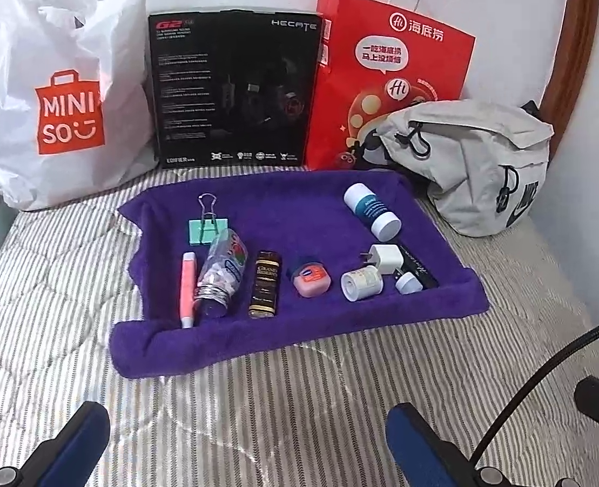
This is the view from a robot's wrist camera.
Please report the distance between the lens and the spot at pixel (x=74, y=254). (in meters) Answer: 0.322 meters.
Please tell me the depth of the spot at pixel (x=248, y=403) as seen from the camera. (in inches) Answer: 9.4 inches.
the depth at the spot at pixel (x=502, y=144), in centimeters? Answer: 37.5 centimeters.
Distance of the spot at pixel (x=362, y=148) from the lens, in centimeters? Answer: 47.3 centimeters.
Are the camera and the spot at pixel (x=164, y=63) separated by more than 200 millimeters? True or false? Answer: True.
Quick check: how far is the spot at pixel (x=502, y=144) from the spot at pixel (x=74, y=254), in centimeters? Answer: 55.5 centimeters.
